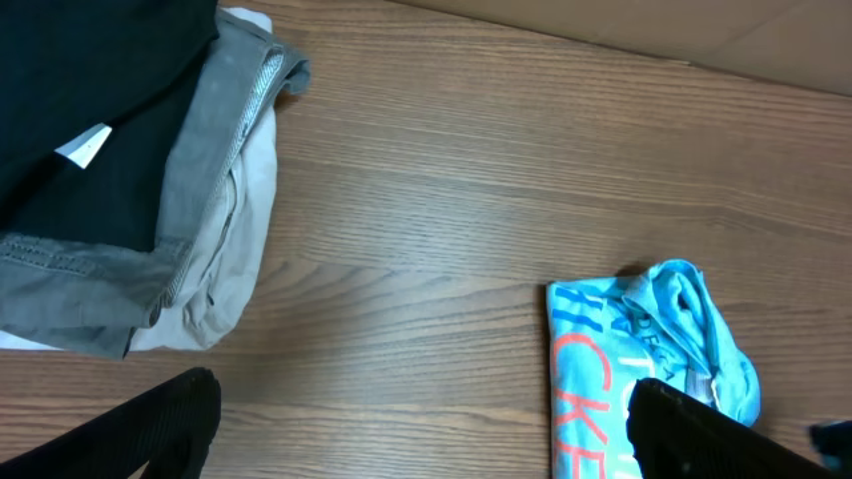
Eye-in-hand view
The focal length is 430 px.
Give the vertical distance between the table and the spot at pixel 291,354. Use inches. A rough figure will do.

about 0in

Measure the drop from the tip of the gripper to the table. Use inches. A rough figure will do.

about 12in

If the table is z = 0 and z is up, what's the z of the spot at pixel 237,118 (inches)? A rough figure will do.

about 4in

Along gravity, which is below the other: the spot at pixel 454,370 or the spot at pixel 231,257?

the spot at pixel 454,370

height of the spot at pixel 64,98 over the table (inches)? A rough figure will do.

about 6in

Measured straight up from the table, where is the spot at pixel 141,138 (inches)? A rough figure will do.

about 5in

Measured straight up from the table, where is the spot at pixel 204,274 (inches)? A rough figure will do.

about 2in

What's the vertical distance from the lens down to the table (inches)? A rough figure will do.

about 16in

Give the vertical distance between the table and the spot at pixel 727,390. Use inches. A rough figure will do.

about 3in

